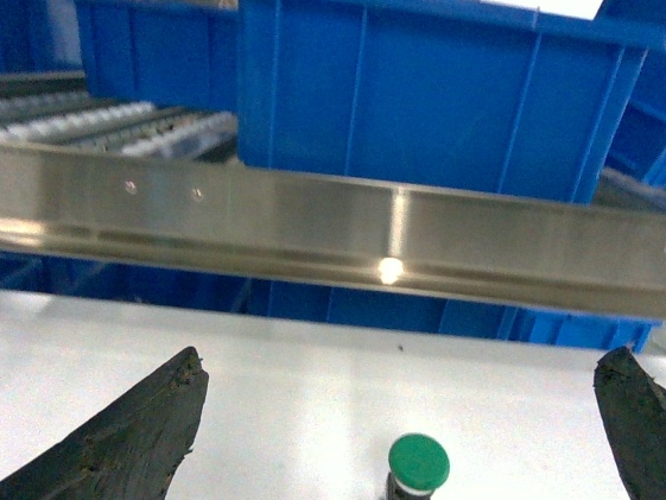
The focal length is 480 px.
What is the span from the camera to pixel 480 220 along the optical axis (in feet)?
1.297

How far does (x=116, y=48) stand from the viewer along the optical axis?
2.764ft

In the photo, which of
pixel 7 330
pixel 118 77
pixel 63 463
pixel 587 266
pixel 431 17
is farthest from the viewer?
pixel 118 77

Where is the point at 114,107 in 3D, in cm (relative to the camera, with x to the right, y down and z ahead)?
(-38.6, -25.3, 87.9)

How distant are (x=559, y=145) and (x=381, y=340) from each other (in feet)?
0.806

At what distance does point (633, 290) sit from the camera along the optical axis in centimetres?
42.5

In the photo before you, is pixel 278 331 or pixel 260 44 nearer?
pixel 260 44

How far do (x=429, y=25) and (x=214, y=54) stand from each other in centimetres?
55.7

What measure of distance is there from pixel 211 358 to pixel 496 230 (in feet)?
0.923

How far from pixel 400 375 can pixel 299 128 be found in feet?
0.792

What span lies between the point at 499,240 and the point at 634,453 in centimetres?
33.4

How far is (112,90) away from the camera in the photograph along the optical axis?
0.875 metres

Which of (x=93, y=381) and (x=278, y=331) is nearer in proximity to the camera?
(x=93, y=381)

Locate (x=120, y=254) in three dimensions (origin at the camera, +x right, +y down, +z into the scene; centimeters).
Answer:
(-18.9, 0.5, 44.1)

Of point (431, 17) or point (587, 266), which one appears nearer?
point (431, 17)

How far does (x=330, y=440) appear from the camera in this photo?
1.263ft

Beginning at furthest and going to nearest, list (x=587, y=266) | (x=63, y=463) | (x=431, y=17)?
(x=587, y=266) → (x=431, y=17) → (x=63, y=463)

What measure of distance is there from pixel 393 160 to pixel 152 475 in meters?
0.357

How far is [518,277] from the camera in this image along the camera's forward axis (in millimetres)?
421

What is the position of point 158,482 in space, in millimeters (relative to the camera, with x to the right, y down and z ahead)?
(-29, 40, 82)

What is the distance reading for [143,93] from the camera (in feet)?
2.848

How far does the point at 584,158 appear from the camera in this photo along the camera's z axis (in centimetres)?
39.1

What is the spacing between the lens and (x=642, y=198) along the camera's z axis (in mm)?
460
